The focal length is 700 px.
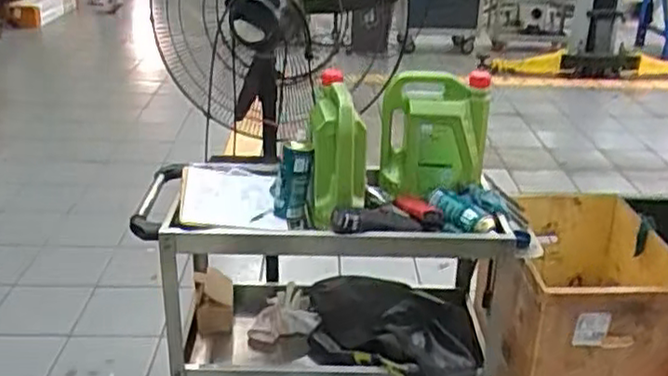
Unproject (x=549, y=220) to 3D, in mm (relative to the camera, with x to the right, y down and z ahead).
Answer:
(660, 98, 2159)

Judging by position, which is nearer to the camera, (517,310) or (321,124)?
(321,124)

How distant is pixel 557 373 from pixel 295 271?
0.710 metres

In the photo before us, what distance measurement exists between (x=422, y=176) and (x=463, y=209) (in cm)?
11.8

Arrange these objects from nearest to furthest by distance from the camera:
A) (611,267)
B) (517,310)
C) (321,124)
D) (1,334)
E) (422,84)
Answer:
1. (321,124)
2. (422,84)
3. (517,310)
4. (611,267)
5. (1,334)

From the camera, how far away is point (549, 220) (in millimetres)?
2159

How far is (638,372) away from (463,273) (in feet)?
1.572

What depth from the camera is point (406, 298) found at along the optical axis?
5.967 ft

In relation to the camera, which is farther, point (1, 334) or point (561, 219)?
point (1, 334)

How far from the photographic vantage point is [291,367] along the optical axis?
5.239 feet

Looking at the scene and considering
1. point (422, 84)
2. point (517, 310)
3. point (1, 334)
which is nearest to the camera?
point (422, 84)

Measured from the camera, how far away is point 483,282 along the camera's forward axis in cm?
174.2

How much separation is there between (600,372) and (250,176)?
0.965 meters

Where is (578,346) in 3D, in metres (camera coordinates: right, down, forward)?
(0.574, 0.373, 1.656)

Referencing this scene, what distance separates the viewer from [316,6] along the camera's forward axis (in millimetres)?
1919

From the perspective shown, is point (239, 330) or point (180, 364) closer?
point (180, 364)

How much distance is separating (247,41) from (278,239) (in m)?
0.503

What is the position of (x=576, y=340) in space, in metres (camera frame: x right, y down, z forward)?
(0.565, 0.354, 1.642)

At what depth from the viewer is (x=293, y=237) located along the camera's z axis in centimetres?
141.6

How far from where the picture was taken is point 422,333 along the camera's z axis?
5.613 feet

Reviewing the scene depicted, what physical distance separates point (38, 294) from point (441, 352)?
5.521 ft

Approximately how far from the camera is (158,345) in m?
2.347

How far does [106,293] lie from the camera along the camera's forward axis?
2621 mm
